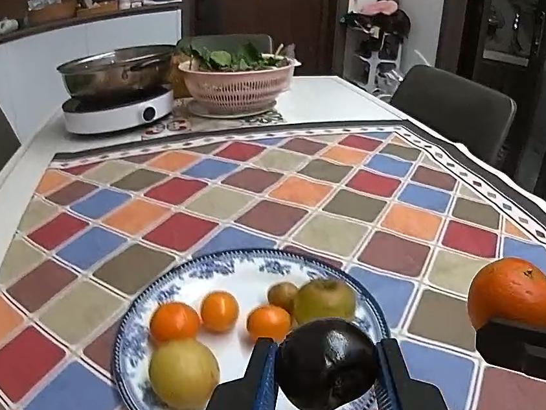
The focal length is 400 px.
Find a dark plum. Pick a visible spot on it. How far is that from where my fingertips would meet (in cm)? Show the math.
Where the fingertips would meet: at (325, 353), depth ≈ 13.1 cm
Dark plum: at (328, 364), depth ≈ 10.4 cm
Forward = object depth - fingertip depth = 10.4 - 13.1 = -2.7 cm
Right of the fingertips ≈ 0.1 cm
Down from the fingertips ≈ -0.4 cm
Straight-line distance = √(forward² + right² + down²) = √((-2.7)² + 0.1² + (-0.4)²) = 2.7 cm
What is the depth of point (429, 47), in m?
1.864
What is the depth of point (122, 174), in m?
0.542
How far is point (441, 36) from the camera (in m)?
1.745
